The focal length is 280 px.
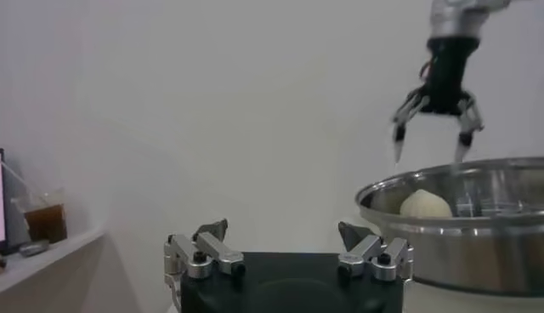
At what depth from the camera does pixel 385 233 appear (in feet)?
1.097

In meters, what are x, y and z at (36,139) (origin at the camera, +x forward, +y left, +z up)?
(0.733, 0.626, 0.047)

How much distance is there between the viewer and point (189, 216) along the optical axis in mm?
744

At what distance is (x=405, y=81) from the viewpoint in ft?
2.307

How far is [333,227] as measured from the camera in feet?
2.428

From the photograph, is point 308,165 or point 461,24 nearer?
point 461,24

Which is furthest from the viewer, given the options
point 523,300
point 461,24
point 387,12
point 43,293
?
point 43,293

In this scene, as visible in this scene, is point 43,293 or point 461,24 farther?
point 43,293

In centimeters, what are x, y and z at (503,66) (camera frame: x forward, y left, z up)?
(70.6, -58.8, 23.1)

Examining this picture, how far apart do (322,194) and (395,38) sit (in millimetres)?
433

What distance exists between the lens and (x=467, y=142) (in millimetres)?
426

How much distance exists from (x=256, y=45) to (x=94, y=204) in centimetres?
59.9

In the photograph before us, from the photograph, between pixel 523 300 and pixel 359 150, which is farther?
pixel 359 150

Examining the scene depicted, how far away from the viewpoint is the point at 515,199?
432 millimetres

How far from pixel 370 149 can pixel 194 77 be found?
1.593 ft

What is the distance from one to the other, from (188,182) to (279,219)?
259mm

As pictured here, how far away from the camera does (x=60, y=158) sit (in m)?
0.736

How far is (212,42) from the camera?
0.703 metres

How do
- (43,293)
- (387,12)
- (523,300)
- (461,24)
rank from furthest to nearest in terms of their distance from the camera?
(43,293) → (387,12) → (461,24) → (523,300)

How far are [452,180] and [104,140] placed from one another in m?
0.799

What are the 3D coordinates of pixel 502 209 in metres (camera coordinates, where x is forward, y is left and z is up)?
(0.440, -0.365, -0.083)

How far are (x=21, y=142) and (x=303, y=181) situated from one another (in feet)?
2.466

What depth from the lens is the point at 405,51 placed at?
698 millimetres
